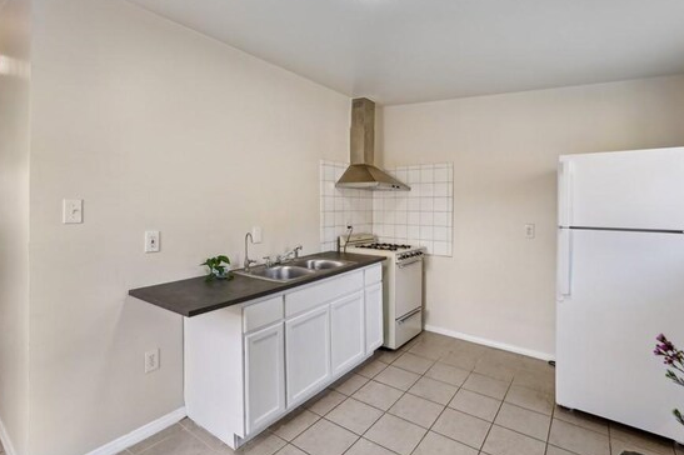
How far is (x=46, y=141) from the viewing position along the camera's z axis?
5.58 ft

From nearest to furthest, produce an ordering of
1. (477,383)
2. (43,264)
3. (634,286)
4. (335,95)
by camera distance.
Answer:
1. (43,264)
2. (634,286)
3. (477,383)
4. (335,95)

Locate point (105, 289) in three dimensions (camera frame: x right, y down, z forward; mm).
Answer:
(-1217, 317, 1913)

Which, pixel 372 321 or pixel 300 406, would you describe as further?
pixel 372 321

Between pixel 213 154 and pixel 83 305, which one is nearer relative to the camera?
pixel 83 305

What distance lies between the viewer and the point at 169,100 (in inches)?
83.9

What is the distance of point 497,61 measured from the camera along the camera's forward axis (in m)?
2.56

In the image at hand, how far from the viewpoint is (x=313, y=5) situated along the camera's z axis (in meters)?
1.88

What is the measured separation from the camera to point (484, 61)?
2569 mm

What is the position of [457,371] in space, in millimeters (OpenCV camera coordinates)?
(915, 1145, 2945)

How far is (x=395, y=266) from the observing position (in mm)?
3214

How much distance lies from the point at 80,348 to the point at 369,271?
6.27 ft

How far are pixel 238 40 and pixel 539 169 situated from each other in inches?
102

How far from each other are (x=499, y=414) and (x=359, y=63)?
258cm

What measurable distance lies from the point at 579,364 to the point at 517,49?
204 cm

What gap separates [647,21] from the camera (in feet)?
6.44

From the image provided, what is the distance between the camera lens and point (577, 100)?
2971 mm

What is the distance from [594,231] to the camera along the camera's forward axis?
2.20 meters

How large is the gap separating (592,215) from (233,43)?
250 cm

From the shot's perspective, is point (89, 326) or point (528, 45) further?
point (528, 45)

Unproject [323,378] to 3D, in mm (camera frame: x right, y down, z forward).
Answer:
(-125, 1011, 2501)

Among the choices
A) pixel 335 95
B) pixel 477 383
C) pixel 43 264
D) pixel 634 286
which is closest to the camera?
pixel 43 264

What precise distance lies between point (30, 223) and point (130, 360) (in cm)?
87
